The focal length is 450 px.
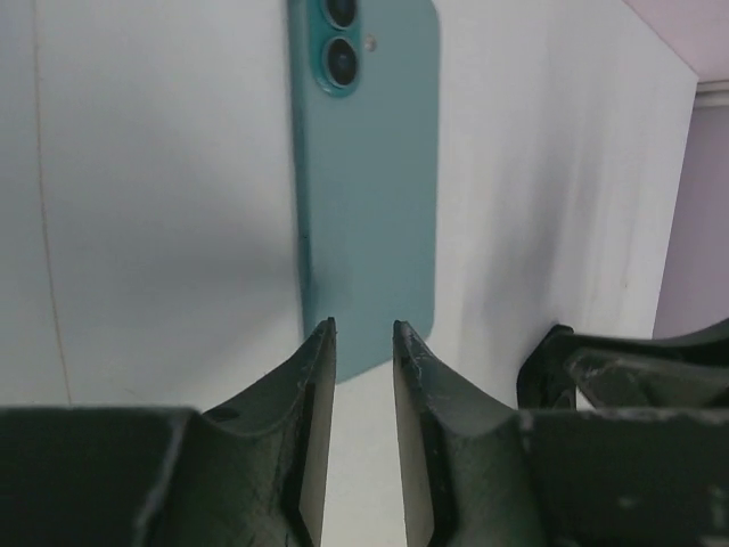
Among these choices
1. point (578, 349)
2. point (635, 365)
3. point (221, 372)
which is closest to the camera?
point (221, 372)

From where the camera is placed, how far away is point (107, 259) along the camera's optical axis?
11.1 centimetres

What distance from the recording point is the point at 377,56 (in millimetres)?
160

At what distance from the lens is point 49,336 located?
10.5cm

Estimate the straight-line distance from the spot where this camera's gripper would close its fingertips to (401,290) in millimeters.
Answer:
47

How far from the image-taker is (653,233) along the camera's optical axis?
0.502 metres

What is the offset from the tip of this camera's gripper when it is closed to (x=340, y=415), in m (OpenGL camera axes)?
(-0.010, -0.039, -0.033)

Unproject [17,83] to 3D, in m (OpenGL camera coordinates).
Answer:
(-0.074, 0.041, -0.094)

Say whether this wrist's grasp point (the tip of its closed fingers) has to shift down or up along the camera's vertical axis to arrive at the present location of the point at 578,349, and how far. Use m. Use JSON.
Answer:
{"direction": "down", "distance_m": 0.022}

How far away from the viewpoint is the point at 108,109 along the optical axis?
4.17 inches

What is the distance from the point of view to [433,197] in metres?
0.198

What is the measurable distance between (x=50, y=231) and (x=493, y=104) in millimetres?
200

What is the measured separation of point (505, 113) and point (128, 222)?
195mm

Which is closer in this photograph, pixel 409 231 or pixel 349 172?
pixel 349 172

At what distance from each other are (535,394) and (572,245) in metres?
0.115

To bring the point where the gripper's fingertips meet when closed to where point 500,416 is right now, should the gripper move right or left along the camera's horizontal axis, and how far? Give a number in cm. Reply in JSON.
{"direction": "right", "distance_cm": 2.3}

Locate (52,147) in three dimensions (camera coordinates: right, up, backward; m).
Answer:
(-0.071, 0.029, -0.100)

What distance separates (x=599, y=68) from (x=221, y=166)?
0.305 m

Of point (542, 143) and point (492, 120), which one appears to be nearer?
point (492, 120)

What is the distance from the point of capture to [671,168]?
516 mm

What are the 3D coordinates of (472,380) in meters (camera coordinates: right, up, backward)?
(0.060, -0.060, -0.258)

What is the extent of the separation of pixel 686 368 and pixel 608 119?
0.212 m

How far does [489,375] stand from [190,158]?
0.705 ft

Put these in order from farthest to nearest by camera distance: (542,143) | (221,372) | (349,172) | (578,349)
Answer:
(542,143) → (578,349) → (349,172) → (221,372)

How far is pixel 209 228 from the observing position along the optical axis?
0.129 m

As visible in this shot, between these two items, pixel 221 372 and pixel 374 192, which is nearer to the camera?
pixel 221 372

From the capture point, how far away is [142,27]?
108mm
